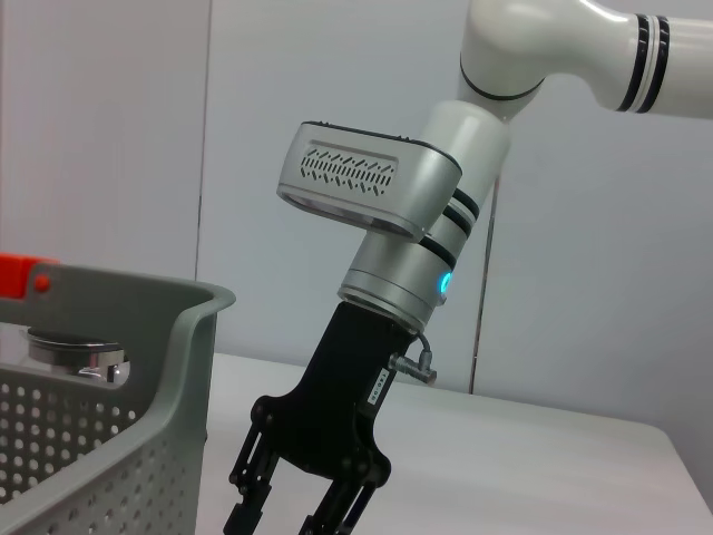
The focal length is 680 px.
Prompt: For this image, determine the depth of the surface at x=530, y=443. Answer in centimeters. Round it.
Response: 70 centimeters.

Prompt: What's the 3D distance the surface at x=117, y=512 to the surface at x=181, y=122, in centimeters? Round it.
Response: 68 centimeters.

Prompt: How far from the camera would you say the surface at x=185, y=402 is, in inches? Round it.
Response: 11 inches.

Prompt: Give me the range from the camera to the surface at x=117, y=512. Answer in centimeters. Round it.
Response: 24 centimeters.

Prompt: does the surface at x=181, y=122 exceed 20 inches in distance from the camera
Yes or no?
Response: Yes.

